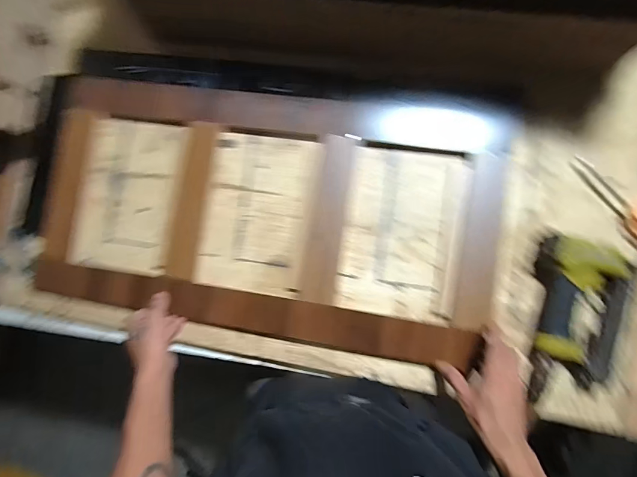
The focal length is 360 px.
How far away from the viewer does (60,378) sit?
4.965ft

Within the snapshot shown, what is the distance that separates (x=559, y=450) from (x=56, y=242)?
1.620 m

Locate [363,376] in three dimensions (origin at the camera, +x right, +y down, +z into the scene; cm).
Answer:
(6.8, 21.4, 55.9)

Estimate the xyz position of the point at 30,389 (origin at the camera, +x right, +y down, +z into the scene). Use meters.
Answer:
(-1.228, 0.646, 1.436)

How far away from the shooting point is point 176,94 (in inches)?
24.27

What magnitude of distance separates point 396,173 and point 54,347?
5.449ft

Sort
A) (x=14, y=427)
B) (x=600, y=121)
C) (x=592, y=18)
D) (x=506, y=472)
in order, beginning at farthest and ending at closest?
1. (x=14, y=427)
2. (x=600, y=121)
3. (x=592, y=18)
4. (x=506, y=472)

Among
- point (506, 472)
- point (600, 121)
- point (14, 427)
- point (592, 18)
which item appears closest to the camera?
point (506, 472)

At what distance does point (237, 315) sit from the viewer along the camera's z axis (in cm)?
56.9

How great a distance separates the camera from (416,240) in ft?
1.929

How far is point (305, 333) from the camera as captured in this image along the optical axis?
1.867ft

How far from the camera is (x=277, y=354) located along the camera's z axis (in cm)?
57.1

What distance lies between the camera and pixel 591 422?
0.546m

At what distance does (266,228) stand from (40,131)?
44.1cm

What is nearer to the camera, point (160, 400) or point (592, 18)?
point (160, 400)

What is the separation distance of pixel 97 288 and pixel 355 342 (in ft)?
1.470

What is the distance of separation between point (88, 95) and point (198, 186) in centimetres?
26.2

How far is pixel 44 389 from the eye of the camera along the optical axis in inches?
57.80

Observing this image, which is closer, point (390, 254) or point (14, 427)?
point (390, 254)

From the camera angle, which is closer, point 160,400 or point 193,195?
point 160,400

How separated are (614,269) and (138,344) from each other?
65.6cm

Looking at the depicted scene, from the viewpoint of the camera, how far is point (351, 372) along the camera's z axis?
22.09 inches

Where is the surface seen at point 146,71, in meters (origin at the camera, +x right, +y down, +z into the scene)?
(-0.299, -0.292, 0.621)
